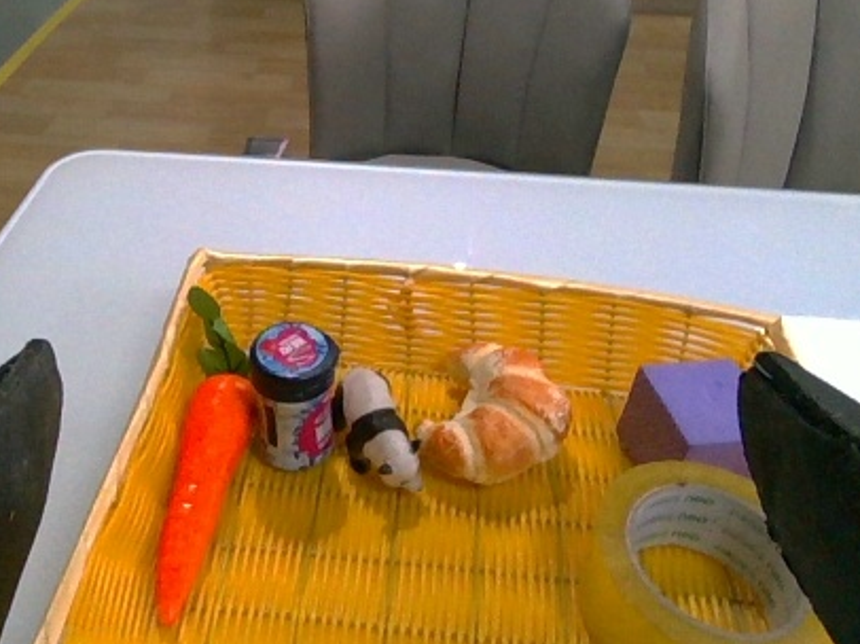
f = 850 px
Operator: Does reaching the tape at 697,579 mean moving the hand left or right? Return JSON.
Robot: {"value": "right"}
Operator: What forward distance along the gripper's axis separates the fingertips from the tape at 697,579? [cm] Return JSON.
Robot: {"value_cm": 20.3}
